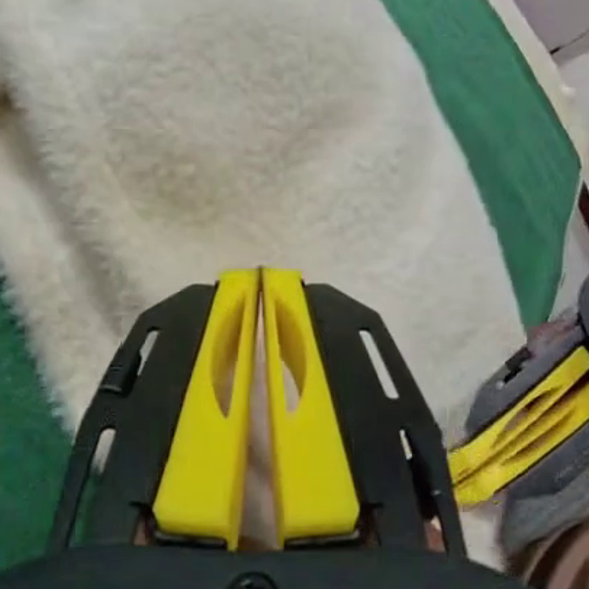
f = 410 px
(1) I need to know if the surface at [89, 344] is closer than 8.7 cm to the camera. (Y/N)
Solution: N.
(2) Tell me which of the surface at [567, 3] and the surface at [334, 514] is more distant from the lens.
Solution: surface at [567, 3]
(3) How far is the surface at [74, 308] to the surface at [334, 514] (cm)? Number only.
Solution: 14.3
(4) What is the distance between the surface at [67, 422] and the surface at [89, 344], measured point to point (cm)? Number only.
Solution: 3.6
